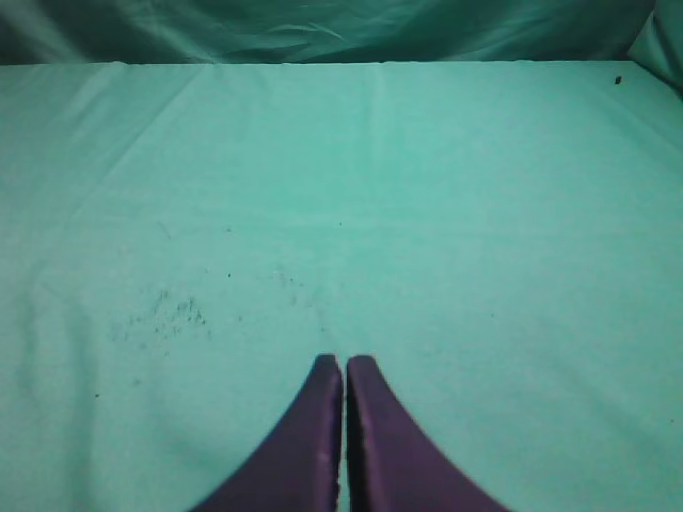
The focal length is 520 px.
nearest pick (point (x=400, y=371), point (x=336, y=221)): point (x=400, y=371)
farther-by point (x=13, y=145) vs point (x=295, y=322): 22.0 cm
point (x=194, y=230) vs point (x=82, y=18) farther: point (x=82, y=18)
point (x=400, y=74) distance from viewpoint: 63.8 cm
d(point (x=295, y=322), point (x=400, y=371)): 7.3 cm
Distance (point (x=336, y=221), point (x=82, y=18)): 56.6 cm
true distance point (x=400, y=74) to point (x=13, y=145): 43.2 cm
